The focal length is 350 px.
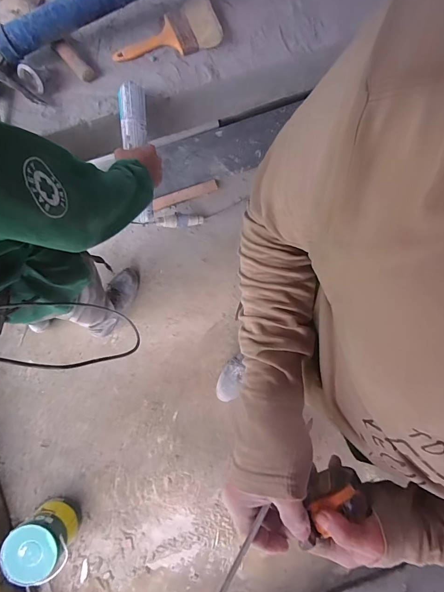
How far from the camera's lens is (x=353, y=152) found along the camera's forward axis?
16.9cm

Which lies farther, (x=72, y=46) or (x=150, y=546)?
(x=150, y=546)

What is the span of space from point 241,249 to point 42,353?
127.5cm

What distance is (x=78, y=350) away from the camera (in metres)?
1.391

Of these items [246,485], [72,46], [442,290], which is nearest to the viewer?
[442,290]

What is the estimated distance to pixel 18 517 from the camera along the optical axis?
132.6 centimetres

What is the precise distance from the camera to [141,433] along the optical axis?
1.373 meters

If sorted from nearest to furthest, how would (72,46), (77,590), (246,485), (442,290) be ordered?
(442,290) → (246,485) → (72,46) → (77,590)

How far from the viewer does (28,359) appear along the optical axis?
4.455 feet

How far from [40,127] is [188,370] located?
0.989 metres

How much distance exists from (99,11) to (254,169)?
869mm

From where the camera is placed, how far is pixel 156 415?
1.387 meters

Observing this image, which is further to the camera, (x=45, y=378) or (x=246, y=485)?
(x=45, y=378)

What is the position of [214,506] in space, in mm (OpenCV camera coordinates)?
(-28, 816, 1366)

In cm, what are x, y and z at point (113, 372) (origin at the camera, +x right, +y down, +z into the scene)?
(-42.3, 29.8, 137.0)

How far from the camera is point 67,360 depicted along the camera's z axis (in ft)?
4.670

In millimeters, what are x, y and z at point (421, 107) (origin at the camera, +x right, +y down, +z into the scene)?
(78, -74, 133)

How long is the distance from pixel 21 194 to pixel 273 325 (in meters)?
0.265

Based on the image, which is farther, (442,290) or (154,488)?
(154,488)

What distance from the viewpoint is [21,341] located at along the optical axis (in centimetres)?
133.9

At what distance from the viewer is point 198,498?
53.70 inches

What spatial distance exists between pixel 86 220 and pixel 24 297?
0.245 metres

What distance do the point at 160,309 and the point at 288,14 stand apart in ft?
3.346
